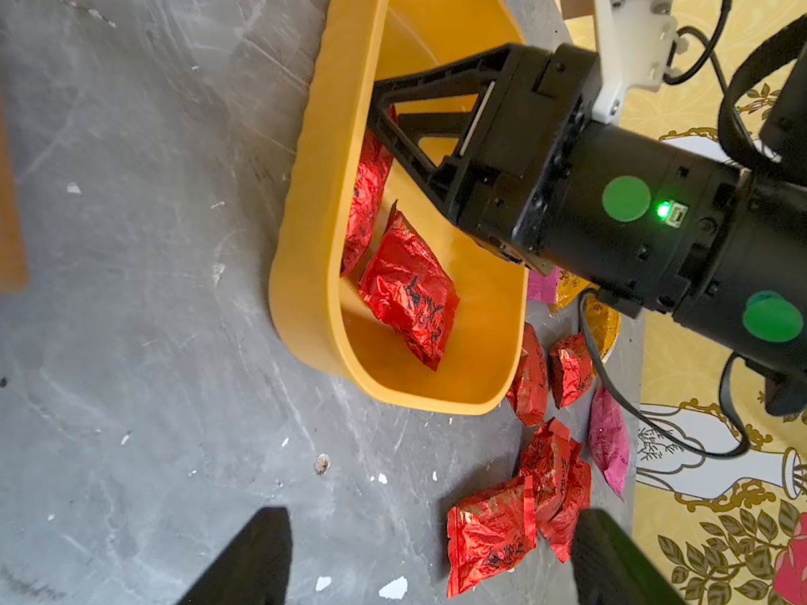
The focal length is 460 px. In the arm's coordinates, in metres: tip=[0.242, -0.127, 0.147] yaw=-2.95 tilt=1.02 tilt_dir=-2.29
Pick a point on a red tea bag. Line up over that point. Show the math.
Red tea bag: pixel (491, 521)
Going straight down, the gripper lands at: (141, 430)
Offset right in the picture ≈ 0.228 m
Offset up in the picture ≈ -0.099 m
Picture right, in the arm's axes = (cos(yaw), sin(yaw)) = (cos(-2.95), sin(-2.95)) = (-0.982, -0.190)
Picture up, in the arm's axes = (-sin(yaw), cos(yaw)) = (0.190, -0.982)
Move = offset right * picture right + offset up * picture up = 0.228 * (-0.982, -0.190) + (-0.099) * (0.190, -0.982) = (-0.243, 0.054) m
Target = tip + move = (0.242, -0.127) + (-0.243, 0.054) = (-0.001, -0.073) m
Distance to move = sqrt((-0.243)^2 + 0.054^2) = 0.249 m
Lined up to begin with (within 0.02 m)? 0.249 >= 0.02, so no
